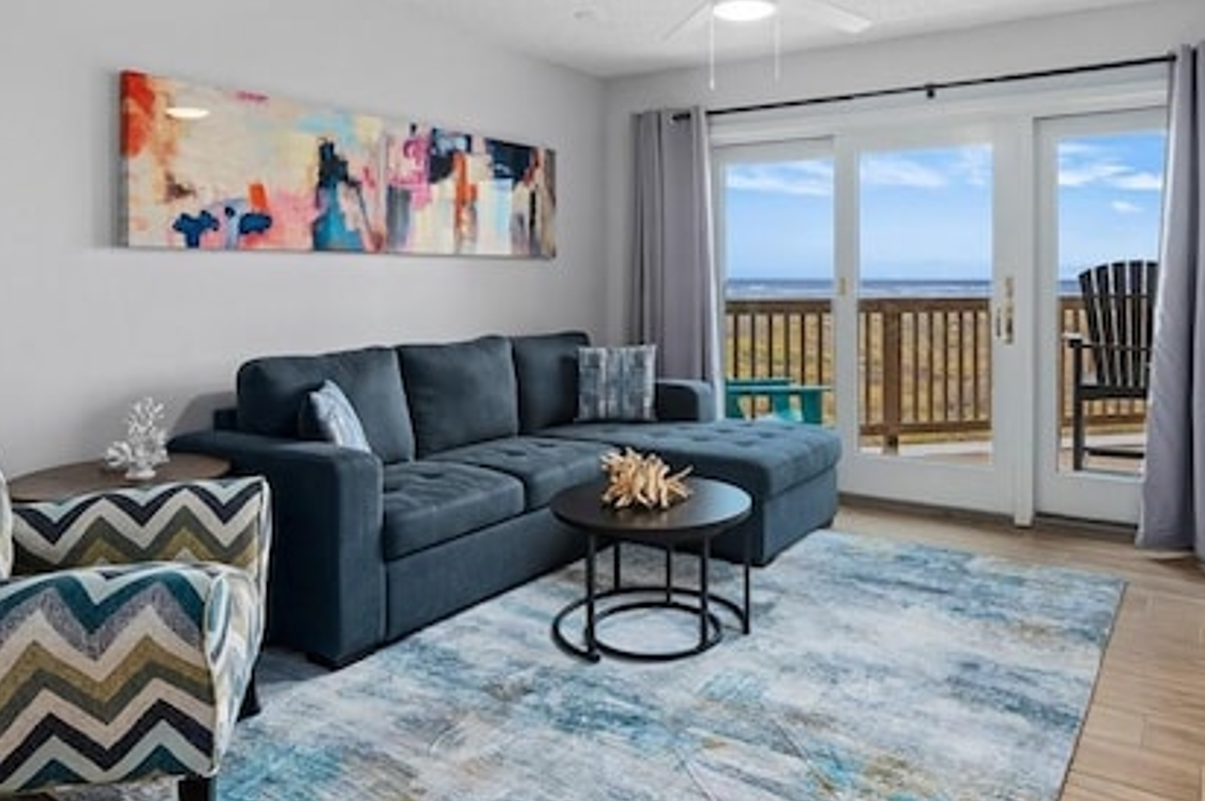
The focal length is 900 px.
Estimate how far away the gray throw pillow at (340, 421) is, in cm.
312.5
